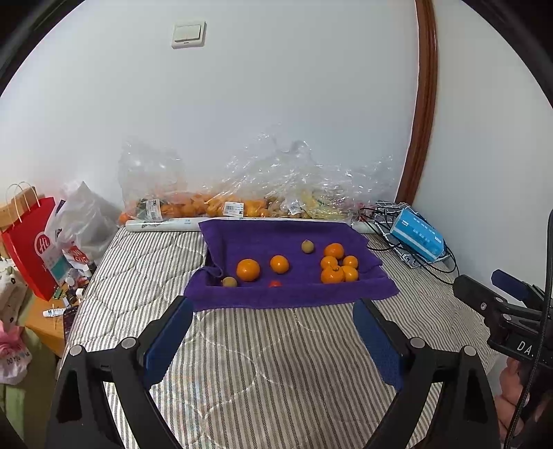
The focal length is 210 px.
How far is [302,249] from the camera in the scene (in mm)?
456

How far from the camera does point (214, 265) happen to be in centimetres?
37.4

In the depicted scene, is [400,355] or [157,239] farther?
[157,239]

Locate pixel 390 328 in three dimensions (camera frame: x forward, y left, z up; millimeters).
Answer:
(79, -52, -40)

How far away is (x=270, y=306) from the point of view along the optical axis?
1.085 ft

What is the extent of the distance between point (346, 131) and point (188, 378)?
0.715m

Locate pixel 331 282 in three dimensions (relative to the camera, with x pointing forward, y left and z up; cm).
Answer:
(35.7, -10.2, -7.4)

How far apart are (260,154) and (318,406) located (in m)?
0.533

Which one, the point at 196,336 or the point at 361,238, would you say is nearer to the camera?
the point at 196,336

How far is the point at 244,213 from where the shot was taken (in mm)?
536

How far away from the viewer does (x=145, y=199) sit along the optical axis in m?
0.423

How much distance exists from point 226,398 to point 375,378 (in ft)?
0.677

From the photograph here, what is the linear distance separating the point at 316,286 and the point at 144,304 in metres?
0.292

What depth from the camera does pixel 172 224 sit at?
468mm

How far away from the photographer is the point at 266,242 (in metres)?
0.476

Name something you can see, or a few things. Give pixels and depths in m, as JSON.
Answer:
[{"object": "purple towel-lined tray", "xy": [294, 294], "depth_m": 0.330}]

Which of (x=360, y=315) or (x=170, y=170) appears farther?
(x=170, y=170)

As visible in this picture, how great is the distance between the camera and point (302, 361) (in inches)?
10.17
